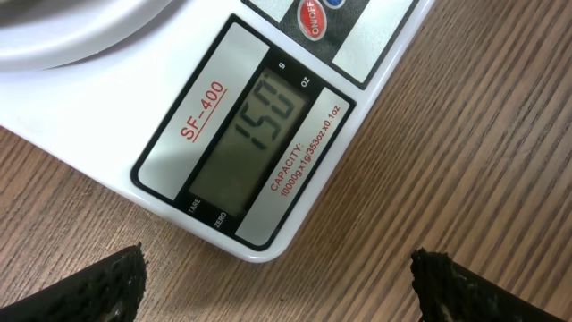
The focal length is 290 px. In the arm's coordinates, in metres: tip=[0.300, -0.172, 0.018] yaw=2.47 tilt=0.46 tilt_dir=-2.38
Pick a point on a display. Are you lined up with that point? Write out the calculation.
Display: at (229, 178)
Where the gripper would land: (282, 251)
Offset right in the image ≈ -0.020 m
Offset up in the image ≈ 0.028 m
Image right, in the arm's axes = (cos(yaw), sin(yaw)) = (cos(2.47), sin(2.47)) = (-0.783, 0.622)
Image up, in the arm's axes = (-sin(yaw), cos(yaw)) = (-0.622, -0.783)
Move = offset right * image right + offset up * image up = -0.020 * (-0.783, 0.622) + 0.028 * (-0.622, -0.783) = (-0.002, -0.034) m
Target = tip + move = (0.300, -0.172) + (-0.002, -0.034) = (0.298, -0.206) m
Distance to move = sqrt((-0.002)^2 + (-0.034)^2) = 0.034 m
Lined up (within 0.02 m)? 0.034 >= 0.02, so no
